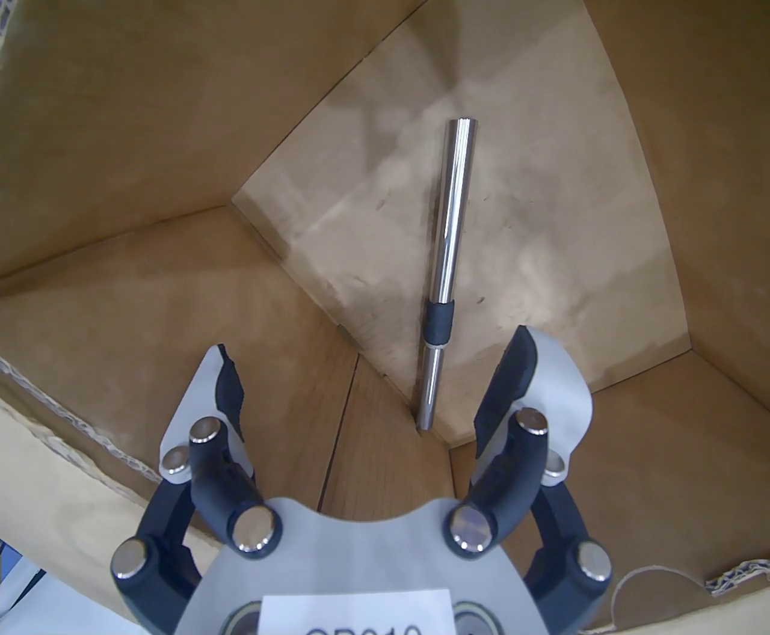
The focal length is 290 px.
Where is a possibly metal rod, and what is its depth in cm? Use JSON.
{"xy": [461, 131], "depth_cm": 15.3}
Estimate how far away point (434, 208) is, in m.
0.19
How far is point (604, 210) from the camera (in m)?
0.18
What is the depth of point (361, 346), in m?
0.25
